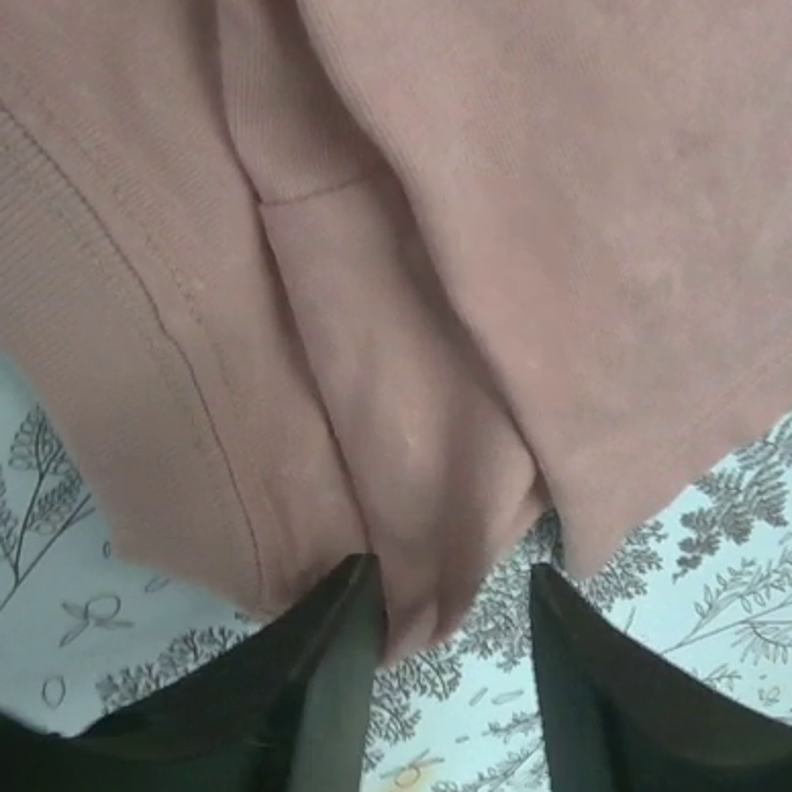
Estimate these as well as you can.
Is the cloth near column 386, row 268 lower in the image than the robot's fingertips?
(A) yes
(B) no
B
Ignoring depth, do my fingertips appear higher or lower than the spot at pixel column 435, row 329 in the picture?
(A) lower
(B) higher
A
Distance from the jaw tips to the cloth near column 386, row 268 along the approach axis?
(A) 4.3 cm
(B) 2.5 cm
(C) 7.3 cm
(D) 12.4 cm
B
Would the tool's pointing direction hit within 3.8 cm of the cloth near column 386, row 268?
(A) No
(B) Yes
A
